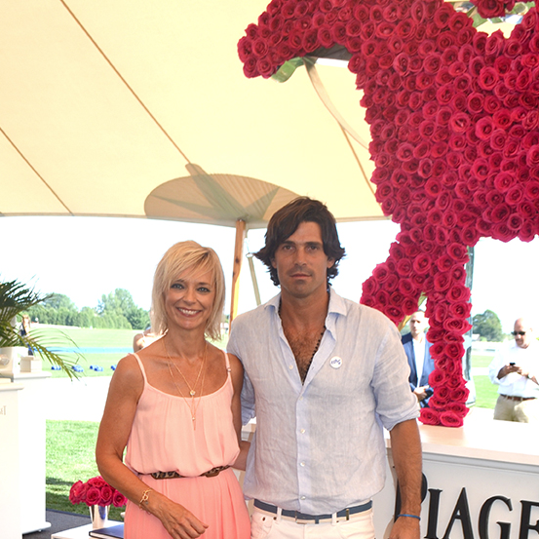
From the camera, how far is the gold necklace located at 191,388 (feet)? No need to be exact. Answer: 9 feet, roughly.
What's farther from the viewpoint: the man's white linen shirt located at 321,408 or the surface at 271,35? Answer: The surface at 271,35 lies farther out.
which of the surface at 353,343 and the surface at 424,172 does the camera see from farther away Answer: The surface at 424,172 is farther.
